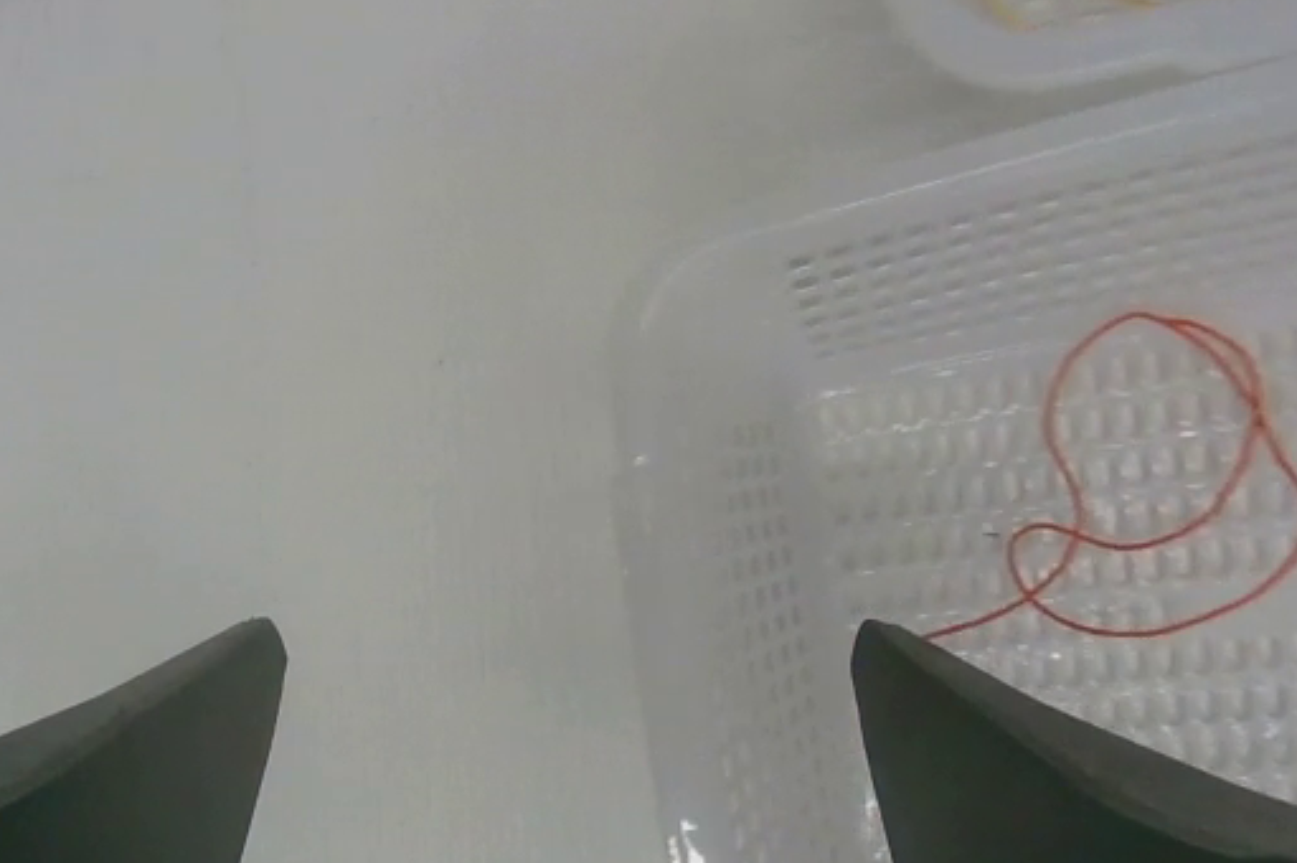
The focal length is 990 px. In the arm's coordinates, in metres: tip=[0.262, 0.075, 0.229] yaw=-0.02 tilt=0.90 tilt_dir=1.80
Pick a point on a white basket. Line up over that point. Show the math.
White basket: at (833, 371)
Going straight down, the gripper lands at: (706, 589)
Error right in the image: about 0.031 m
Error up in the image: about 0.068 m
Image right, in the arm's axes = (cos(yaw), sin(yaw)) = (cos(-0.02), sin(-0.02)) = (1.000, -0.020)
Image up, in the arm's axes = (-sin(yaw), cos(yaw)) = (0.020, 1.000)
Move = error right * image right + error up * image up = 0.031 * (1.000, -0.020) + 0.068 * (0.020, 1.000) = (0.032, 0.067) m
Target = tip + move = (0.262, 0.075) + (0.032, 0.067) = (0.294, 0.142) m
Length of the move = sqrt(0.032^2 + 0.067^2) = 0.074 m
Lined up to begin with (within 0.02 m)? 0.074 >= 0.02, so no
